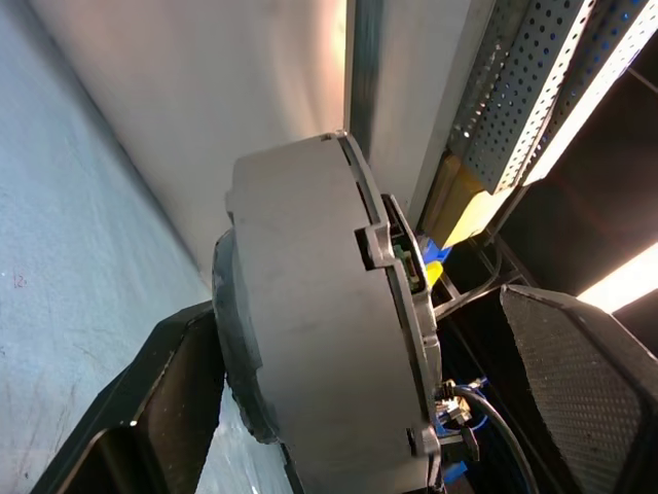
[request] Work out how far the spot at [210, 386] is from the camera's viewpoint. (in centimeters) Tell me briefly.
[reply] The spot at [210, 386] has a depth from the camera of 8.9 cm.
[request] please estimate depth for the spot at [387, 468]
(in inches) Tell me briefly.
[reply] The z-distance from the camera to the spot at [387, 468] is 3.3 in.
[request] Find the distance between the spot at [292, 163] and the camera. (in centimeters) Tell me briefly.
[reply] Seen from the camera, the spot at [292, 163] lies at a depth of 9.6 cm.
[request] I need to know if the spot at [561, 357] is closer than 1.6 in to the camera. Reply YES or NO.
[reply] NO.
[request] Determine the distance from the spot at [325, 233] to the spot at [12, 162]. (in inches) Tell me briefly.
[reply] Measured point to point, the spot at [325, 233] and the spot at [12, 162] are 12.1 in apart.
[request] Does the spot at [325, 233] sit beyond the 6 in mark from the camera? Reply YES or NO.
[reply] NO.
